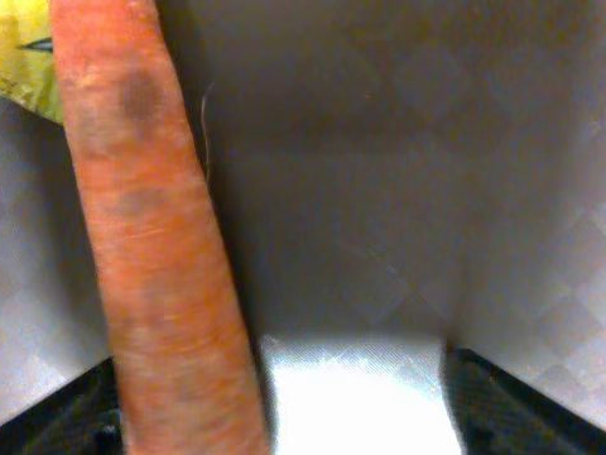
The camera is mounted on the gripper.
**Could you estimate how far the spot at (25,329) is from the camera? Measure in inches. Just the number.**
3.7

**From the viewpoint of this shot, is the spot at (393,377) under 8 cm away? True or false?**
False

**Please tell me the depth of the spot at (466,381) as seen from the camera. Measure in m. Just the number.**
0.082

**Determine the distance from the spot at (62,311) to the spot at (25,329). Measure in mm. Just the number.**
11

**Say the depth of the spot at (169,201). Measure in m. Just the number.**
0.072

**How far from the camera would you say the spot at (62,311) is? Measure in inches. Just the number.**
3.7

